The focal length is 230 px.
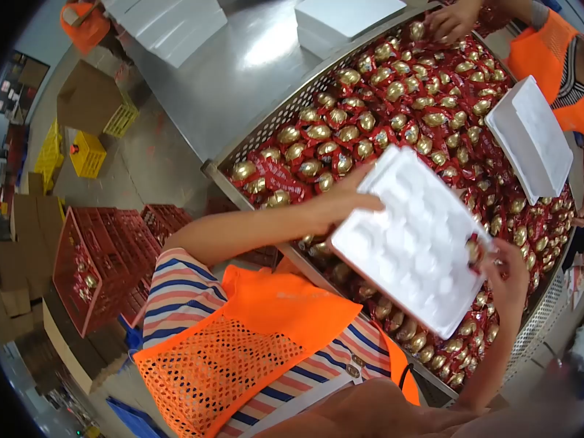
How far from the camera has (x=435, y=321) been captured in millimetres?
281

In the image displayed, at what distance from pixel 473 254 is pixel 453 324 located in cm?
12.6

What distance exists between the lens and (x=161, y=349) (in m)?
0.16

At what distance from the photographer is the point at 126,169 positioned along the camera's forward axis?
5.678ft

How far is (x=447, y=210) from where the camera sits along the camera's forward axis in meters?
0.31

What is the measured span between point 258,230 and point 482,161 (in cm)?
58.8

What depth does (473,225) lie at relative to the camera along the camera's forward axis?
0.985 feet

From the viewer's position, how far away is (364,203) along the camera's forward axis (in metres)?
0.30

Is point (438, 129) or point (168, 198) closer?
point (438, 129)

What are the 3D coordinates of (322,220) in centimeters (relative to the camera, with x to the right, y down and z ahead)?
(4.1, 0.2, 30.5)

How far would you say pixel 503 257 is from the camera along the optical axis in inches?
9.54

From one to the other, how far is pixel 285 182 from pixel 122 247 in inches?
27.05

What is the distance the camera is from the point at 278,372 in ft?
0.61

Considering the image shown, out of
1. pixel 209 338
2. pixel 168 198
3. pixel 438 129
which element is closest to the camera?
pixel 209 338

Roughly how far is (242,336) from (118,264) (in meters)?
0.65

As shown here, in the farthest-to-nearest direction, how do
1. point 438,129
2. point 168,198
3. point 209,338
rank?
point 168,198 → point 438,129 → point 209,338

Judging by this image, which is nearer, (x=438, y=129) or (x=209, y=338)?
(x=209, y=338)

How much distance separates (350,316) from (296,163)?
332 mm

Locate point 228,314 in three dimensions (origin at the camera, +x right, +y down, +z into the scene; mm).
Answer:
(-83, 120, 261)

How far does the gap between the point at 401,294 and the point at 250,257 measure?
1.05 meters

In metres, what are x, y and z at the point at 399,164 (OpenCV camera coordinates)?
(0.164, -0.084, 0.312)

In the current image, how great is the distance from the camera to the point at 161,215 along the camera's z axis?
3.543ft
